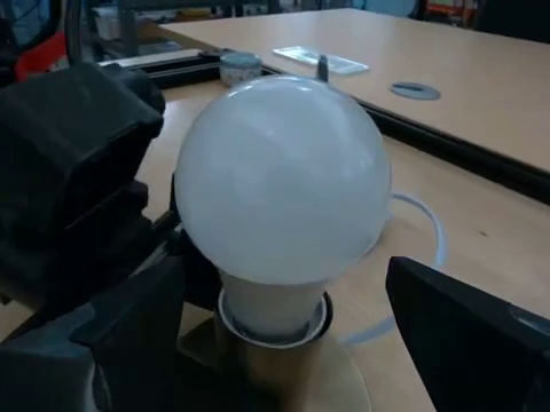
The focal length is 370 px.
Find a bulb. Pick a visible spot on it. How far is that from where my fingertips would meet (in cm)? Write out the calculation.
Where the fingertips would meet: at (286, 270), depth ~ 10.9 cm
Bulb: at (282, 177), depth ~ 8.6 cm
Ahead = object depth - fingertip depth = 8.6 - 10.9 = -2.3 cm
Right of the fingertips ~ -0.3 cm
Down from the fingertips ~ -2.5 cm
Distance = sqrt(ahead**2 + right**2 + down**2) = sqrt((-2.3)**2 + (-0.3)**2 + (-2.5)**2) = 3.4 cm
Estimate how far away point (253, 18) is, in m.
1.025
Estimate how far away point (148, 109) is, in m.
0.126
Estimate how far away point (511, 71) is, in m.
0.690
